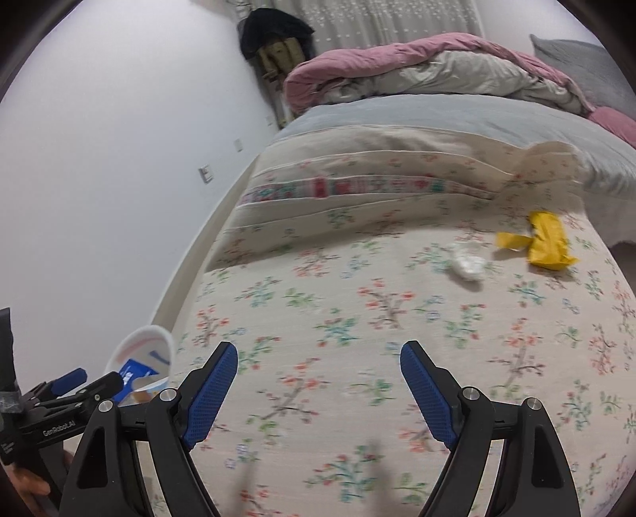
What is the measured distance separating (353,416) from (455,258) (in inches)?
6.79

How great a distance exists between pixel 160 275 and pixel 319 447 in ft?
2.766

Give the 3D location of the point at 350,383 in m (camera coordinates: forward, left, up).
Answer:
(0.184, -0.025, -0.083)

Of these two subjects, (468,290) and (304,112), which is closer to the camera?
(468,290)

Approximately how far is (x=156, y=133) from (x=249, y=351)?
103.8cm

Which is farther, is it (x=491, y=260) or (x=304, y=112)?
(x=304, y=112)

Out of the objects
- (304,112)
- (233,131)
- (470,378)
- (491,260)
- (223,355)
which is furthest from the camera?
(233,131)

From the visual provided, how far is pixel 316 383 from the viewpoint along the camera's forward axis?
0.192m

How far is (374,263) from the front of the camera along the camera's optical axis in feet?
0.869

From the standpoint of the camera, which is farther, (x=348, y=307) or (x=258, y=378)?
(x=348, y=307)

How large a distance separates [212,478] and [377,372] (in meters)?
0.174

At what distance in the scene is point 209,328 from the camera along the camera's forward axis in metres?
0.264

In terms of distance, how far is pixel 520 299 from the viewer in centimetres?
18.0

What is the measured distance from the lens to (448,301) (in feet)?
0.679

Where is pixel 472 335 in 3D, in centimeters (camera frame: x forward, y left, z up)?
(17.8, -13.2, -4.8)

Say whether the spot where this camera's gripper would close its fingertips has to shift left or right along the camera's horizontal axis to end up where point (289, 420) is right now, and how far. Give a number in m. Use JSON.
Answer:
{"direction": "left", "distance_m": 0.025}

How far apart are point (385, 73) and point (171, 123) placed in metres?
0.952

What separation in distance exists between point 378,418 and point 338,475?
54 millimetres

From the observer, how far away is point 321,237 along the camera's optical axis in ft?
0.992

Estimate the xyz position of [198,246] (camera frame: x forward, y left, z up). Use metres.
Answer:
(0.978, 0.529, 0.145)

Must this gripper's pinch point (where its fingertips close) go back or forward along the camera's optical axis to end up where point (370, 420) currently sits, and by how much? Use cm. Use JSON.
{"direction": "forward", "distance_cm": 3.0}

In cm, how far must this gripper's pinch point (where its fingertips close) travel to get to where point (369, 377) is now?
7.9

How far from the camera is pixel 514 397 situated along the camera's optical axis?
129mm

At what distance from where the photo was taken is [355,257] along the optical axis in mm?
279

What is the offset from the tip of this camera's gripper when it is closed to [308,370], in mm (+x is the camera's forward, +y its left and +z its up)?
(73, 11, -41)

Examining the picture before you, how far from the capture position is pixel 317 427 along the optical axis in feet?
0.543

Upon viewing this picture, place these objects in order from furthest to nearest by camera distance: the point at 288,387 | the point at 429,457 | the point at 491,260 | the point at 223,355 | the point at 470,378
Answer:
the point at 491,260
the point at 288,387
the point at 470,378
the point at 429,457
the point at 223,355
